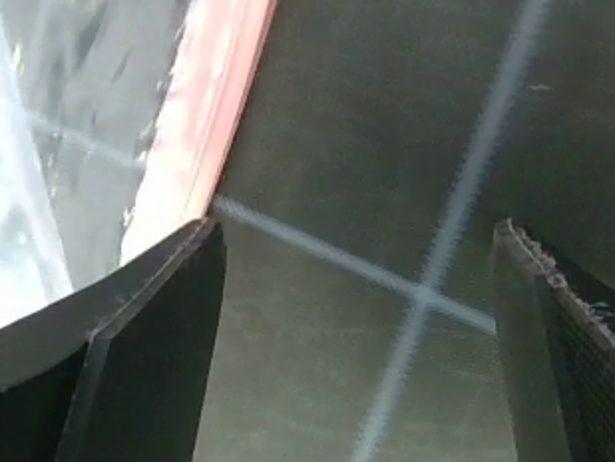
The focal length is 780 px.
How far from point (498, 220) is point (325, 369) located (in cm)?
5.1

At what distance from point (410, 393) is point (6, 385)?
10.8 cm

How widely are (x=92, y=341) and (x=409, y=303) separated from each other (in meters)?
0.085

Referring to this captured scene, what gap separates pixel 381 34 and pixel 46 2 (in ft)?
0.253

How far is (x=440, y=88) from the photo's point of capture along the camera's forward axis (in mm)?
149

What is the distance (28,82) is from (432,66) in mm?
93

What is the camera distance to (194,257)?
0.127 metres

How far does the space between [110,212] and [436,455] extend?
8.9 centimetres

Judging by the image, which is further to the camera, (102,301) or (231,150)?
(231,150)

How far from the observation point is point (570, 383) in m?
0.095

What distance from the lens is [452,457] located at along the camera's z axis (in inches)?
6.52

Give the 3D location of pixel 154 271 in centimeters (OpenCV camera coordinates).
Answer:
(-2.2, 0.6, 11.5)

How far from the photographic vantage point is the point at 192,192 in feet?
0.566

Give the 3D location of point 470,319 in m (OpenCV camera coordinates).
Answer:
(0.033, 0.018, 0.157)

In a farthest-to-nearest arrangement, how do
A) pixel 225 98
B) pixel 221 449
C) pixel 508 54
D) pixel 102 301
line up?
pixel 221 449 → pixel 225 98 → pixel 508 54 → pixel 102 301

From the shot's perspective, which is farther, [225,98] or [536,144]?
[225,98]

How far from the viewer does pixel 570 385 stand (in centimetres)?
9.5

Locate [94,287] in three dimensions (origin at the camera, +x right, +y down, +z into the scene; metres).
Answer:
(-0.028, 0.007, 0.109)

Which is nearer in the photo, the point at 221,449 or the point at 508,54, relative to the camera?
the point at 508,54

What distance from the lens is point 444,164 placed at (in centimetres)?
15.2

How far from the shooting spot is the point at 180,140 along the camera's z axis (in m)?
0.170

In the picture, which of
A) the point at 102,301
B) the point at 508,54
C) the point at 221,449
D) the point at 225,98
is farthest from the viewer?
the point at 221,449

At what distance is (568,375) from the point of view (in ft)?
0.314
